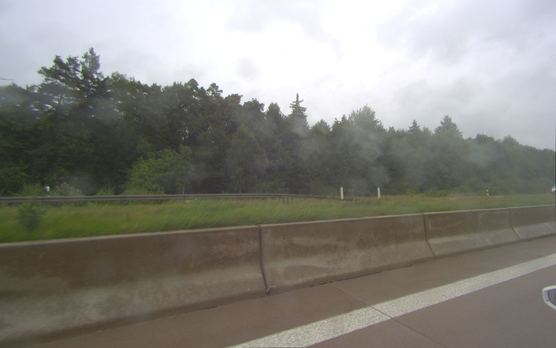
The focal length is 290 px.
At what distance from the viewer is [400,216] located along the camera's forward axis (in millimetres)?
5219

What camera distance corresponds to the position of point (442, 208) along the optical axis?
20.0 ft

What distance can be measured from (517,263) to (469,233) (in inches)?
46.7

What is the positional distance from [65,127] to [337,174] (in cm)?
4645

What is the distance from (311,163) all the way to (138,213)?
51.4 metres

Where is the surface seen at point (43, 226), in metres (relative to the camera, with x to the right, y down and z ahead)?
(-2.59, 0.53, 3.11)

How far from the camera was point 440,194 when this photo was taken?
9411mm

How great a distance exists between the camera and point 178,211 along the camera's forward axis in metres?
4.18

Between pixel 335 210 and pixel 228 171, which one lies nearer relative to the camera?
pixel 335 210

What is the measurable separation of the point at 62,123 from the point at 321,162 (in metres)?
44.9

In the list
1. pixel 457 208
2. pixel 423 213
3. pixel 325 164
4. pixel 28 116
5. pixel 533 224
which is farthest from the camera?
pixel 325 164

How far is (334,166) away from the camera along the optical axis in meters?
60.8

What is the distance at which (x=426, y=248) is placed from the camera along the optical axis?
17.5ft

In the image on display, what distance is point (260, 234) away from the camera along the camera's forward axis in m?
3.78

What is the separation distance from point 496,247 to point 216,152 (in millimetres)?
47826

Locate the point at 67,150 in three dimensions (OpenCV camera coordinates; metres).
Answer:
(-29.79, -3.46, 39.89)

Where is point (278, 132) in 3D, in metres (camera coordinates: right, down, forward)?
(-0.33, -8.22, 56.07)

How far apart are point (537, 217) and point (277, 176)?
42783mm

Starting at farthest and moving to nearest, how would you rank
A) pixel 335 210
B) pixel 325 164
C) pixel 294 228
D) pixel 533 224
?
pixel 325 164 > pixel 533 224 > pixel 335 210 > pixel 294 228

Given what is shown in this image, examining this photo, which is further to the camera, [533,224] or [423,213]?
[533,224]

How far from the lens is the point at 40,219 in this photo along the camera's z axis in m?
3.17

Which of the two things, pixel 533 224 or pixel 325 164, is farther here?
pixel 325 164

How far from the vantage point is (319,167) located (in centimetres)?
5780
